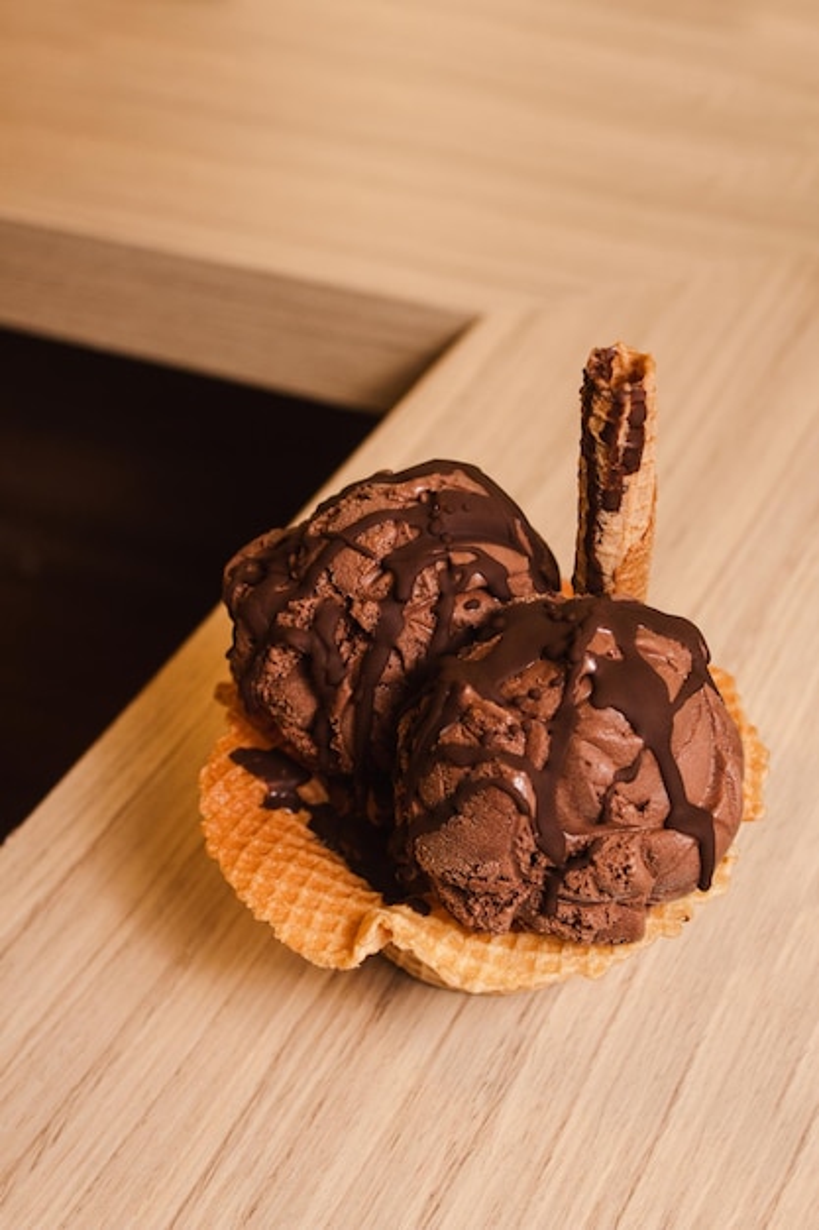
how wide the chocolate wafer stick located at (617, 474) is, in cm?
1.4 cm
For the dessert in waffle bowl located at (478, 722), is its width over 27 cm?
nope
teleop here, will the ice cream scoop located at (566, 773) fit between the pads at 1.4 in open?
nope
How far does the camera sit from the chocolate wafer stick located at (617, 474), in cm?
43.1 cm
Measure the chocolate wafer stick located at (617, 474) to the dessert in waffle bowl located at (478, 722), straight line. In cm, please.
5.6 cm
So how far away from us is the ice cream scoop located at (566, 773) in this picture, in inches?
16.2 in
